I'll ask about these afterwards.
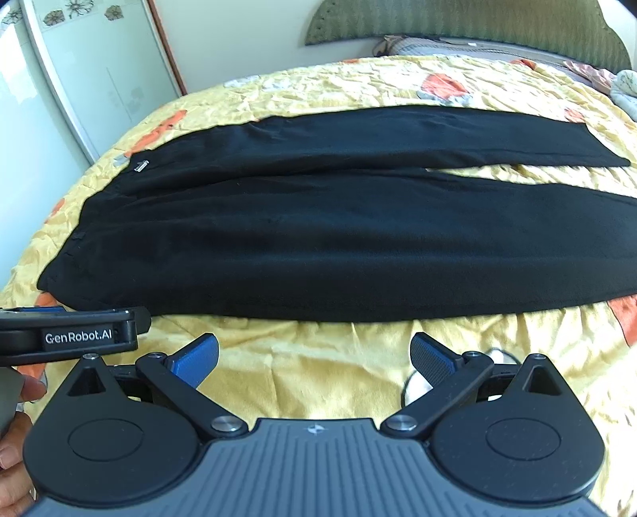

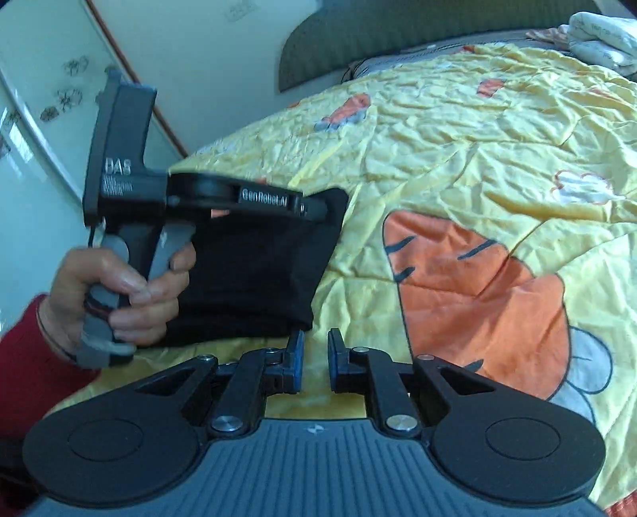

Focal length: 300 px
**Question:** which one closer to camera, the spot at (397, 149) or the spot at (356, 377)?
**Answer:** The spot at (356, 377).

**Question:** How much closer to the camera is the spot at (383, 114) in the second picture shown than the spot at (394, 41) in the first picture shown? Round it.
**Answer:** 55 cm.

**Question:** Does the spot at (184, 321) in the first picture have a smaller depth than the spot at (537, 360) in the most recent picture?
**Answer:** Nope.

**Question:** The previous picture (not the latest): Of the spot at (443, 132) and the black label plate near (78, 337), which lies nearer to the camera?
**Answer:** The black label plate near (78, 337).

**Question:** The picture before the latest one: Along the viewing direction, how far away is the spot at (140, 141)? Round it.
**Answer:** 53 cm.

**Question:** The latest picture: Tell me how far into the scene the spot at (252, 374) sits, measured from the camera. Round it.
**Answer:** 8 cm.

